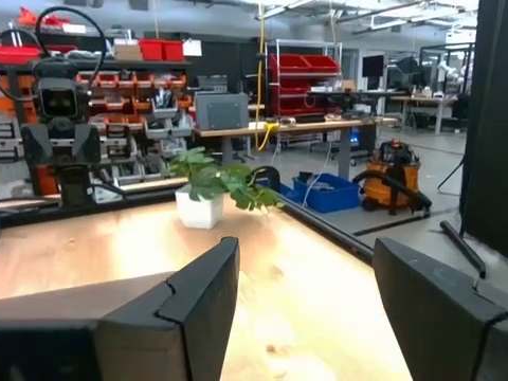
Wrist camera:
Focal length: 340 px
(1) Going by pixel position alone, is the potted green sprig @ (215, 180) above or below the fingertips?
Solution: above
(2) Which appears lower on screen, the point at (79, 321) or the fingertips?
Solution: the point at (79, 321)
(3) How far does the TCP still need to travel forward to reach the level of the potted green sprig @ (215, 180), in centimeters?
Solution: 40.9 cm
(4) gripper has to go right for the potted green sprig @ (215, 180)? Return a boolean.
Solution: false
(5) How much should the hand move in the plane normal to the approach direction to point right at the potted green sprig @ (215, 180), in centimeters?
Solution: 10.3 cm to the left, 11.4 cm down
